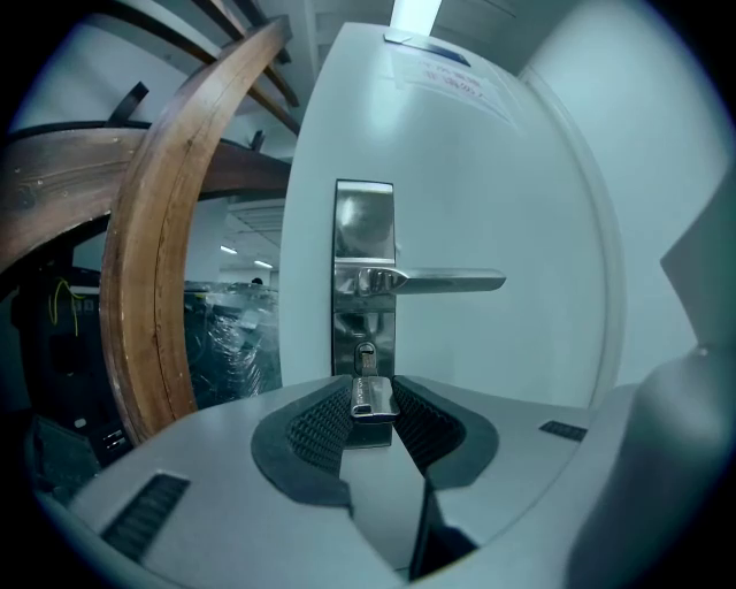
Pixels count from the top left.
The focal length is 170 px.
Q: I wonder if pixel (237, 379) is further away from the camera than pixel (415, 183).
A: Yes.
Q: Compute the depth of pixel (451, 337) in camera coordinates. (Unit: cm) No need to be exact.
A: About 19 cm.
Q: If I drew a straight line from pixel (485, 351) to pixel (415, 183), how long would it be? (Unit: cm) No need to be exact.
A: About 23 cm.
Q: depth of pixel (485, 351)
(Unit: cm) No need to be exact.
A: About 20 cm.
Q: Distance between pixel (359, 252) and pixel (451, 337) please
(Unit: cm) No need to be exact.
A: About 14 cm.
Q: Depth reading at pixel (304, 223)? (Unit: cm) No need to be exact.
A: About 17 cm.
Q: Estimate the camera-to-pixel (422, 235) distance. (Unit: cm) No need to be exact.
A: About 19 cm.
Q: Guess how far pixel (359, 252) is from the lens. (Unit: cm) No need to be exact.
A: About 17 cm.
